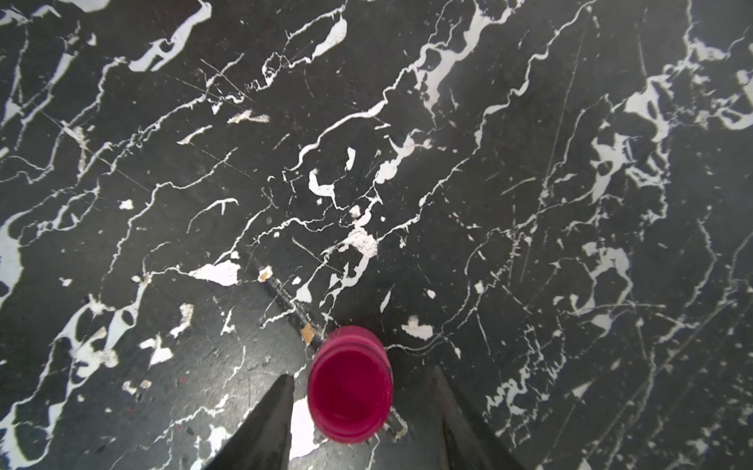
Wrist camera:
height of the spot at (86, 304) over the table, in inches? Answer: approx. 0.0 in
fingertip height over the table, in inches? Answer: approx. 1.1 in
